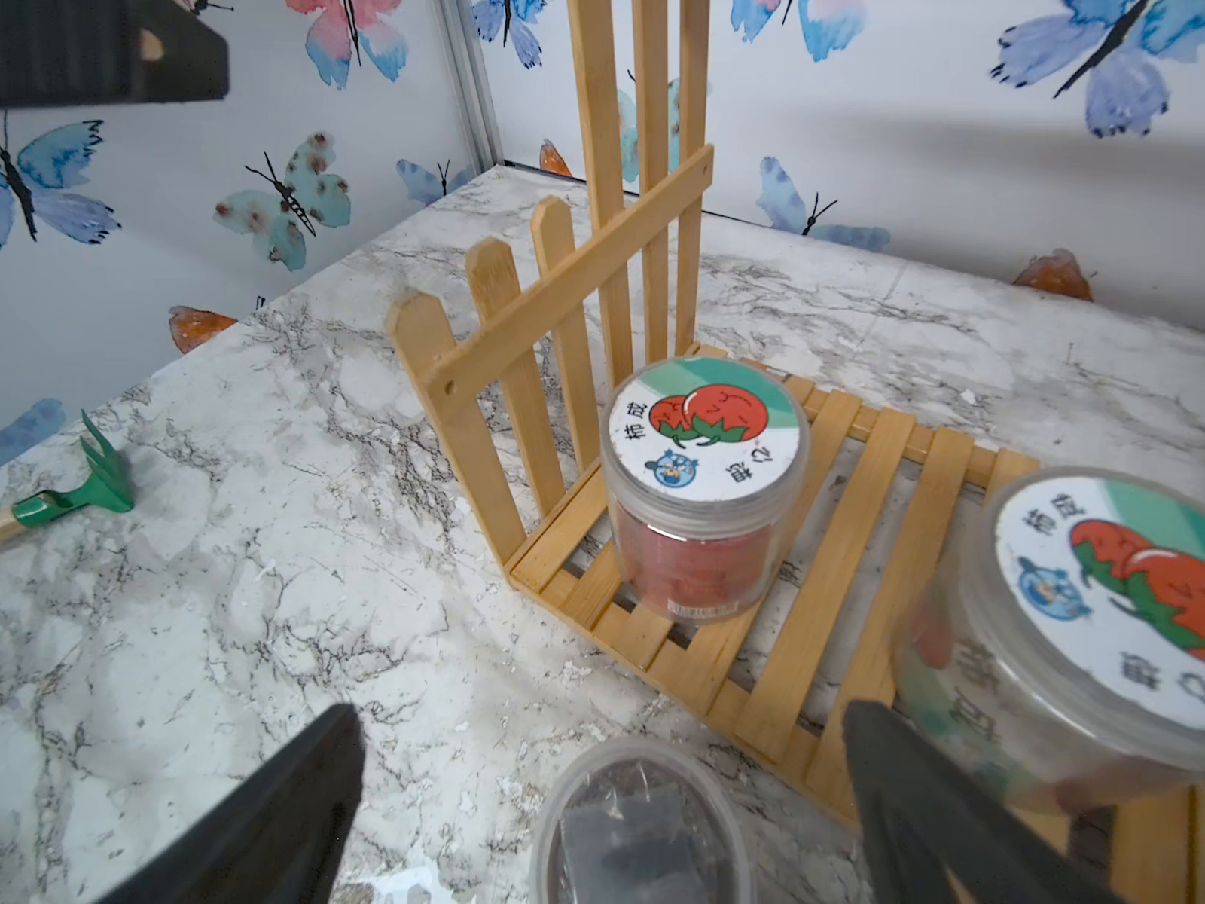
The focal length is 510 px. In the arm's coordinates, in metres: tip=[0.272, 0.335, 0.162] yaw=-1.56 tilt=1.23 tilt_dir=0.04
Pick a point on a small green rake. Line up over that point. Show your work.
Small green rake: at (102, 491)
Where the gripper would land: (623, 833)
Offset right in the picture: about -0.351 m
Offset up in the picture: about 0.189 m
Picture right, in the arm's axes = (cos(yaw), sin(yaw)) = (cos(-1.56), sin(-1.56)) = (0.011, -1.000)
Picture up, in the arm's axes = (-sin(yaw), cos(yaw)) = (1.000, 0.011)
Move = offset right * picture right + offset up * picture up = -0.351 * (0.011, -1.000) + 0.189 * (1.000, 0.011) = (0.185, 0.353) m
Target = tip + move = (0.272, 0.335) + (0.185, 0.353) = (0.457, 0.688) m
Distance to move = sqrt(0.185^2 + 0.353^2) = 0.399 m
Lined up before moving (within 0.02 m)? 0.399 >= 0.02, so no
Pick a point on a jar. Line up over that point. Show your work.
Jar: at (705, 428)
Where the gripper would land: (623, 833)
Offset right in the picture: about 0.041 m
Offset up in the picture: about 0.118 m
Picture right, in the arm's axes = (cos(yaw), sin(yaw)) = (cos(-1.56), sin(-1.56)) = (0.011, -1.000)
Picture up, in the arm's axes = (-sin(yaw), cos(yaw)) = (1.000, 0.011)
Move = offset right * picture right + offset up * picture up = 0.041 * (0.011, -1.000) + 0.118 * (1.000, 0.011) = (0.118, -0.040) m
Target = tip + move = (0.272, 0.335) + (0.118, -0.040) = (0.390, 0.295) m
Distance to move = sqrt(0.118^2 + (-0.040)^2) = 0.125 m
Lined up before moving (within 0.02 m)? 0.125 >= 0.02, so no
